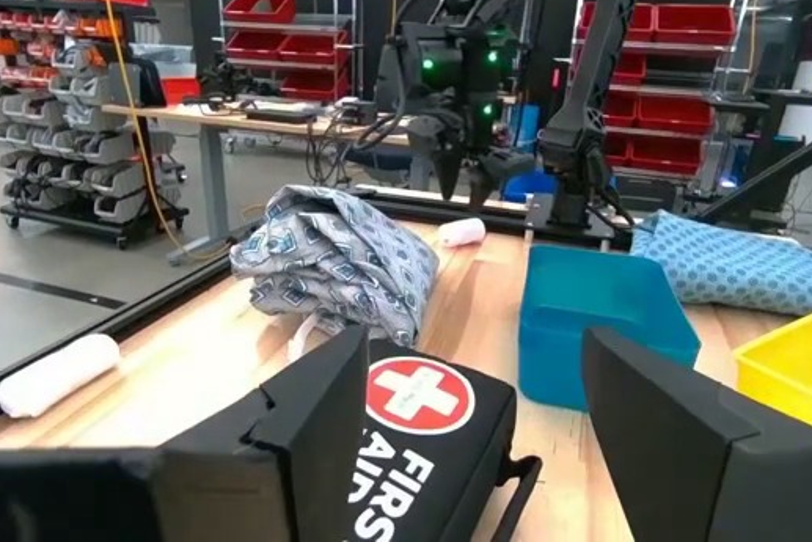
On the screen, to get to the white roll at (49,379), which vertical direction does the shallow teal plastic tray at (589,288) need to take?
=> down
I need the patterned cloth at (335,264) at the white roll. Do I move it left or right in the picture?
=> left
Is the shallow teal plastic tray at (589,288) to the right of the patterned cloth at (335,264) or to the left of it, in the image?
=> right
Answer farther or closer: relative to the camera, which way must the shallow teal plastic tray at (589,288) move to reach the white roll?
=> closer
To get the white roll onto the patterned cloth at (335,264), is the required image direction down or up?
=> up
